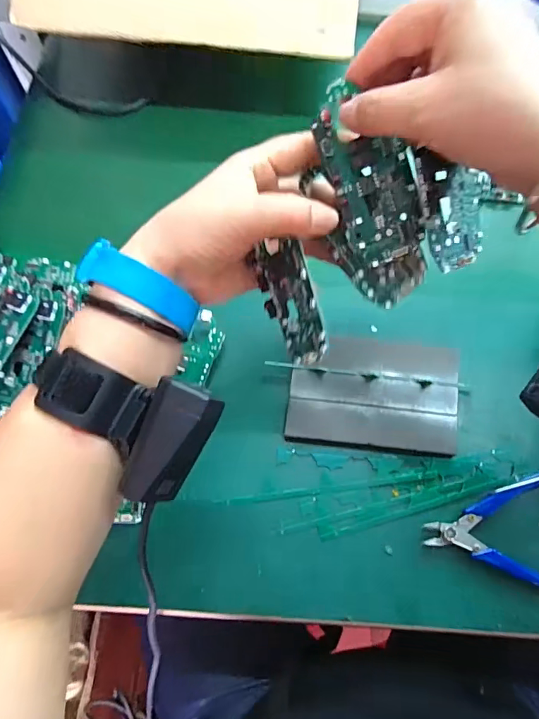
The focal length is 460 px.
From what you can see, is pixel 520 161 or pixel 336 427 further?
pixel 336 427

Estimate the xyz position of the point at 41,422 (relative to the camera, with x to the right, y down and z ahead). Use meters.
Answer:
(-0.117, 0.034, 0.248)

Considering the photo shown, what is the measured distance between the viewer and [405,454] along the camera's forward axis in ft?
1.258

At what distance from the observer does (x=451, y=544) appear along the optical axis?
1.141ft

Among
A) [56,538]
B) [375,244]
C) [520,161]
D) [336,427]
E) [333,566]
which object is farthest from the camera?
[336,427]

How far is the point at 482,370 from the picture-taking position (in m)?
0.409

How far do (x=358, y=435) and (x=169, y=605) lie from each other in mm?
203

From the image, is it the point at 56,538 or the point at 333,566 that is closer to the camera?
the point at 56,538

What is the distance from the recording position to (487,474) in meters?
0.373

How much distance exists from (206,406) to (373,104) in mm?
174

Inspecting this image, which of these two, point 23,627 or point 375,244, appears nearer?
point 23,627

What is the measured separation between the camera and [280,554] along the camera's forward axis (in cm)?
35.5

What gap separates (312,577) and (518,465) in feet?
0.667

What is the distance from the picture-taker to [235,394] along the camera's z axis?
41.1 cm

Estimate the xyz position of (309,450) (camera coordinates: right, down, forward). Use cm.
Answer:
(3.5, 8.0, 38.7)

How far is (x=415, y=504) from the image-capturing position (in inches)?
14.39

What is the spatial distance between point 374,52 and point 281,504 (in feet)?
1.003

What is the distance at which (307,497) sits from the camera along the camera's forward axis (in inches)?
14.66

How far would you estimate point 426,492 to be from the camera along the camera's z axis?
369 millimetres

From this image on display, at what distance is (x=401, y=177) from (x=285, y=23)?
0.425 m

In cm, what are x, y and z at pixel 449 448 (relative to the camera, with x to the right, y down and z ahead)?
(15.7, 7.8, 38.1)

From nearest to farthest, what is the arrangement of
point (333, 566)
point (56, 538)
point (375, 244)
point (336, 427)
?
point (56, 538) < point (375, 244) < point (333, 566) < point (336, 427)

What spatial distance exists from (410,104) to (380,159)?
1.82 inches
